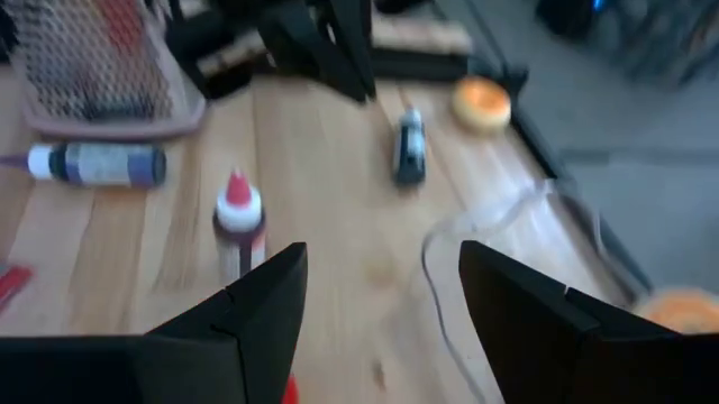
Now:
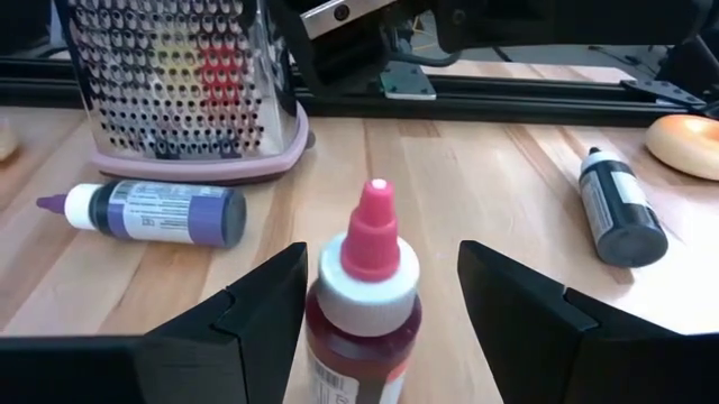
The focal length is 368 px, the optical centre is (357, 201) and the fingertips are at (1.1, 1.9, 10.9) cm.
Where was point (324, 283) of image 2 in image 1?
[219, 210]
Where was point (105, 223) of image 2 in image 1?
[65, 177]
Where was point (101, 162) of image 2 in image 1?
[40, 126]
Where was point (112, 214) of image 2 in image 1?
[70, 171]
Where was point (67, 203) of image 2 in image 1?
[30, 162]
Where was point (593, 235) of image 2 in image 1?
[393, 168]
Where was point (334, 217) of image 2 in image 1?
[230, 160]
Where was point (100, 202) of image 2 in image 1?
[58, 162]
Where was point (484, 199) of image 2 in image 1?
[333, 142]
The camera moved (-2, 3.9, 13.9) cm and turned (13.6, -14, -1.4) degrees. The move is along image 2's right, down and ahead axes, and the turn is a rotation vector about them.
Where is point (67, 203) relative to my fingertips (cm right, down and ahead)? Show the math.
Same point in image 1: (30, 162)
Lens distortion: small
Without the rotation = (30, 162) rotated by (-13.6, 14, 1.4) degrees = (164, 244)
Shift in x = 164 - 67 = 97 px
Pixels from centre = 164 - 357 = -193 px
Depth = (focal length * move right - pixels from centre * move ahead) / shift = (368 * (-2) - (-193) * 13.9) / 97 = (-736 - (-2682.7)) / 97 = 1946.7 / 97 = 20.1 cm
Right of the camera = (x - centre x) * depth / focal length = (67 - 357) * 20.1 / 368 = -15.8 cm
Down from the camera = (y - centre y) * depth / focal length = (203 - 201) * 20.1 / 368 = 0.1 cm
Offset = (right, down, depth) - fingertips = (-15.8, 0.1, 20.1) - (1.1, 1.9, 10.9) = (-16.9, -1.8, 9.2) cm
Between the fingers? no
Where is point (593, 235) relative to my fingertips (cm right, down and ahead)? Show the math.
Same point in image 1: (393, 168)
Lens distortion: small
Without the rotation = (393, 168) rotated by (-13.6, 14, 1.4) degrees = (489, 259)
Shift in x = 489 - 593 = -104 px
Pixels from centre = 489 - 357 = 132 px
Depth = (focal length * move right - pixels from centre * move ahead) / shift = (368 * (-2) - 132 * 13.9) / (-104) = (-736 - 1834.8) / (-104) = -2570.8 / (-104) = 24.7 cm
Right of the camera ~ 16.1 cm
Down from the camera ~ 2.3 cm
Offset = (right, down, depth) - fingertips = (16.1, 2.3, 24.7) - (1.1, 1.9, 10.9) = (15.0, 0.4, 13.8) cm
Between the fingers? no
